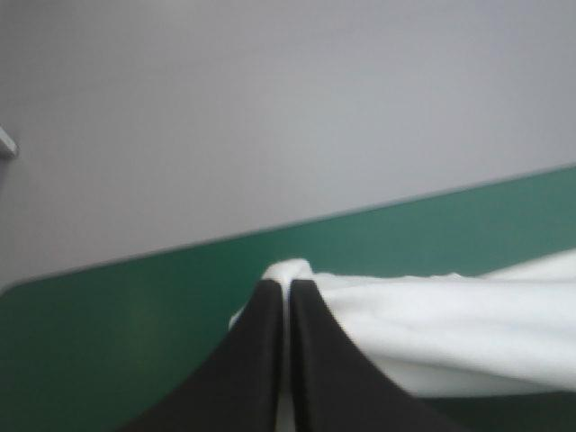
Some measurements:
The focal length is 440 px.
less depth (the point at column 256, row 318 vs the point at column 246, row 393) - The point at column 246, row 393
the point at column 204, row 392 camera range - 6.9 cm
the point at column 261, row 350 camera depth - 8.2 cm
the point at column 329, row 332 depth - 8.9 cm
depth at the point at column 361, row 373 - 7.5 cm
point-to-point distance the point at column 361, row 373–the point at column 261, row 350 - 1.8 cm
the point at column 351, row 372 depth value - 7.5 cm
